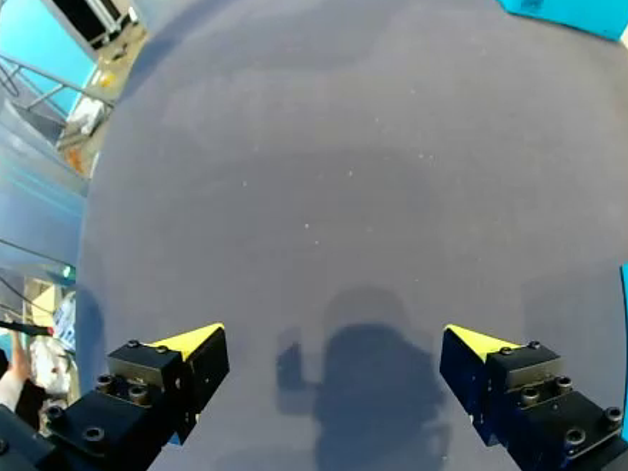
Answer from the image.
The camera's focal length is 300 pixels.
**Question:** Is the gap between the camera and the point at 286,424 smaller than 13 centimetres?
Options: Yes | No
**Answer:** No

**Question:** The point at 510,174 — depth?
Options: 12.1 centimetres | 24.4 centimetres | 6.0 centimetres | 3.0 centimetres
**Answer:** 24.4 centimetres

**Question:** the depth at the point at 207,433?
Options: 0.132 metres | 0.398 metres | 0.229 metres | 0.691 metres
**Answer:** 0.229 metres

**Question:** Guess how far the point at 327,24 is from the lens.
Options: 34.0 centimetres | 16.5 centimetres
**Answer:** 34.0 centimetres

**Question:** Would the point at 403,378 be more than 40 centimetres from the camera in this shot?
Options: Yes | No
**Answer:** No

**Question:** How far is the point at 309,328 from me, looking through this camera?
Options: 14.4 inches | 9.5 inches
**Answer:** 9.5 inches

